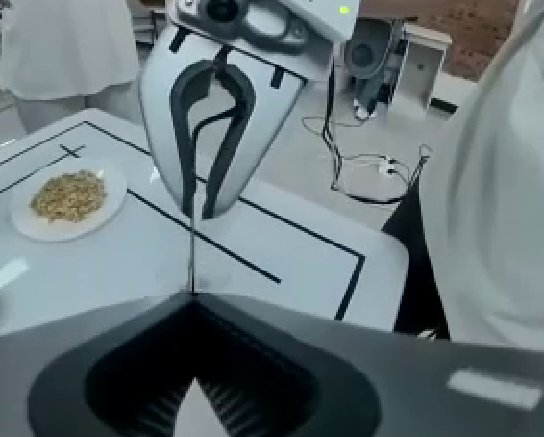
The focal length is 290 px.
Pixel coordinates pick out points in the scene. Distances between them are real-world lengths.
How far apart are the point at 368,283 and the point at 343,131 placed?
2.094 m

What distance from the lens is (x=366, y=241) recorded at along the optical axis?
1.164 feet

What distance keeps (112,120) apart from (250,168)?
43.8cm

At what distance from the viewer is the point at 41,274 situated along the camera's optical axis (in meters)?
0.242

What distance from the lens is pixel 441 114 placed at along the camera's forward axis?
2717 millimetres

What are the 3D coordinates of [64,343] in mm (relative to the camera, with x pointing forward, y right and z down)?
(62, -50, 36)

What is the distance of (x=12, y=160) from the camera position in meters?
0.340

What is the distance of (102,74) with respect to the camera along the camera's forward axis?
586 millimetres

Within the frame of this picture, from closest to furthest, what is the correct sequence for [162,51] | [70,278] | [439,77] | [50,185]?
[162,51] → [70,278] → [50,185] → [439,77]

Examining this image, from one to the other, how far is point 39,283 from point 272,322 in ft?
0.887

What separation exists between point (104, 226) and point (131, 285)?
0.089 meters

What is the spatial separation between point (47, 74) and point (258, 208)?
2.058 ft

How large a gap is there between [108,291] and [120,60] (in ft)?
2.134

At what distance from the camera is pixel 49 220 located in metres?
0.278

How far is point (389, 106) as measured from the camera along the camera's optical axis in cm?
266.1

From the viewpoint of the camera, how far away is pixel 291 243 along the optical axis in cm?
33.7

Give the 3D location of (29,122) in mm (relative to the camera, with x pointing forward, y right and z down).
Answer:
(558, -635, -233)

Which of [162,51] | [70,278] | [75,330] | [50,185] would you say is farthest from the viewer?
[50,185]

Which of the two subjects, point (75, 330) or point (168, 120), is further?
point (168, 120)

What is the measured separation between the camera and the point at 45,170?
0.326 metres

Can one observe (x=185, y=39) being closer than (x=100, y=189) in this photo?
Yes

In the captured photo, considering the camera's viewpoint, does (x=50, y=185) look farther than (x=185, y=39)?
Yes

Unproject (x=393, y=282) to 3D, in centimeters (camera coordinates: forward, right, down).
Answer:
(32.1, 13.0, 7.0)
